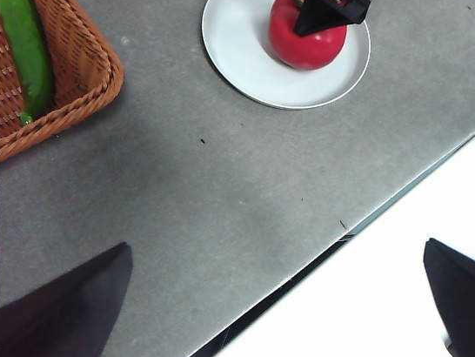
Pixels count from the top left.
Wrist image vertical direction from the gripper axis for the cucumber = up
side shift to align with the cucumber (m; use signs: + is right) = -0.23
